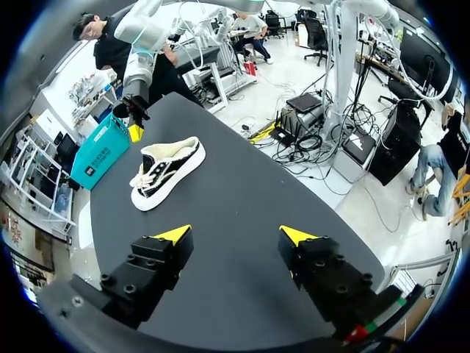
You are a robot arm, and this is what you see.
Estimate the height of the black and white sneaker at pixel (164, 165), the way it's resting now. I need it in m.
roughly 0.119 m

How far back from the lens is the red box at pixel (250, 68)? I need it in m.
roughly 1.891 m

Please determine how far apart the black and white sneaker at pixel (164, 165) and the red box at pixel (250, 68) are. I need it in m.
roughly 2.199 m

